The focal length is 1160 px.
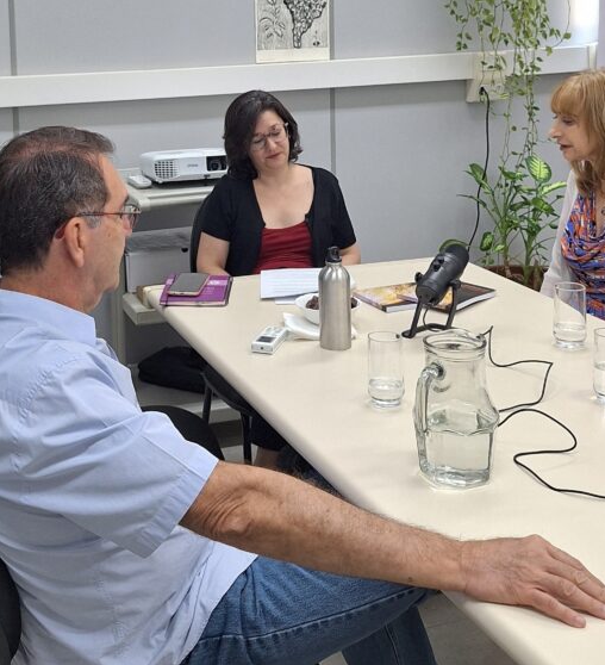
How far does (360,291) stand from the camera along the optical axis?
3.15 m

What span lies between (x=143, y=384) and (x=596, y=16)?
264cm

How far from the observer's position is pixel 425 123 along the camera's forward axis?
490cm

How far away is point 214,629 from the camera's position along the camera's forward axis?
5.76 feet

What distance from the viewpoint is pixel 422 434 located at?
1928mm

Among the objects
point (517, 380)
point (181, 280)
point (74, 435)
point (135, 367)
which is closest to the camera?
point (74, 435)

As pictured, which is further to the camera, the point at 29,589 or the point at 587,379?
the point at 587,379

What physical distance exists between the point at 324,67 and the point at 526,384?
2516 millimetres

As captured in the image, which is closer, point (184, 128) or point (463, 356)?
point (463, 356)

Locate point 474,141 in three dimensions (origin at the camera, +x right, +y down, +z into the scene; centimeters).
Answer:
(74, -82, 501)

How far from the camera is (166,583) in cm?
170

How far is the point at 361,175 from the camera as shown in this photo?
15.8ft

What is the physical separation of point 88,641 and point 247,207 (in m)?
2.08

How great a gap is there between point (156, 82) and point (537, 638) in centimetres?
326

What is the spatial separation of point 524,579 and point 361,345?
1193 millimetres

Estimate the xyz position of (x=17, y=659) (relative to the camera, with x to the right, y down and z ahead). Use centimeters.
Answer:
(-43, 49, 175)

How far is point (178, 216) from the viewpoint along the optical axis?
4530 mm

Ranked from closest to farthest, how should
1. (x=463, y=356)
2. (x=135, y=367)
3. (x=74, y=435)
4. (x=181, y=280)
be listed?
(x=74, y=435), (x=463, y=356), (x=181, y=280), (x=135, y=367)

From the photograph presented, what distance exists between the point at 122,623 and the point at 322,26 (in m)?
3.37

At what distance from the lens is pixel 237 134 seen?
352cm

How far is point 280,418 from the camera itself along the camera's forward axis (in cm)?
222

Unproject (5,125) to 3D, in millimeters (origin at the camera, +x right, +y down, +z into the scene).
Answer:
(-1096, -761, 4214)

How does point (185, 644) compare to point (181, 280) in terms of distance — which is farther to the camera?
point (181, 280)
